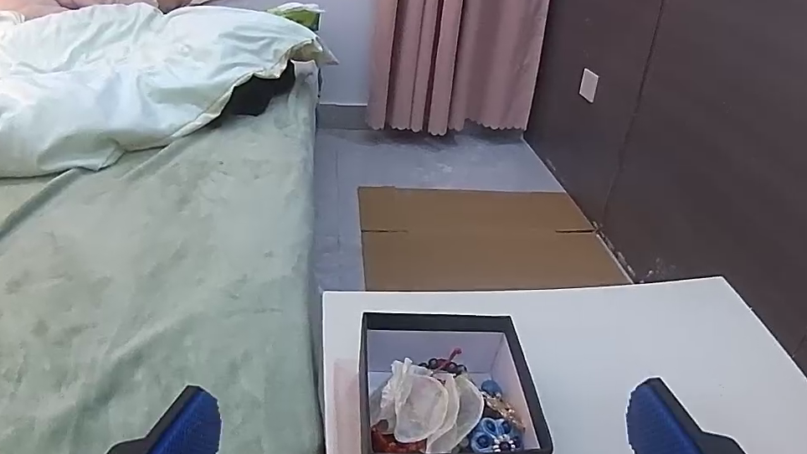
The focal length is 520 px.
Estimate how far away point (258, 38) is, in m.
0.818
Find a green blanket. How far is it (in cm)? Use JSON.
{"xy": [12, 334], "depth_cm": 33.5}
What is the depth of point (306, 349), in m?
0.406
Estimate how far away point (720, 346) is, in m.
0.433
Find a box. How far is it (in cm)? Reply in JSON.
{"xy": [491, 353], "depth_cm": 37.4}
